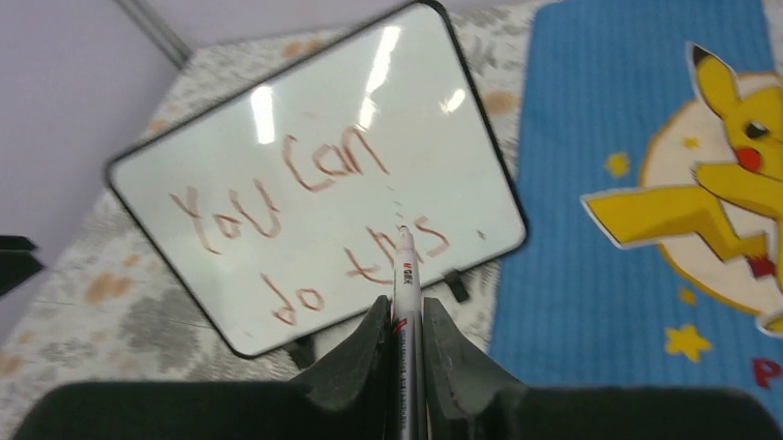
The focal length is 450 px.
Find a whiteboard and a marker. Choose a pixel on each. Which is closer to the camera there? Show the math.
Whiteboard: pixel (271, 194), depth ≈ 36.3 cm
Marker: pixel (405, 435), depth ≈ 9.2 cm
Compare the depths: 9.2 < 36.3
Closer: marker
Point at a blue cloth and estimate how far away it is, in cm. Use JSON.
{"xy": [595, 297], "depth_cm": 35.8}
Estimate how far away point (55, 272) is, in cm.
63.8
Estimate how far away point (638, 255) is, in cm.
36.6
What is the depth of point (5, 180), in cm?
61.7
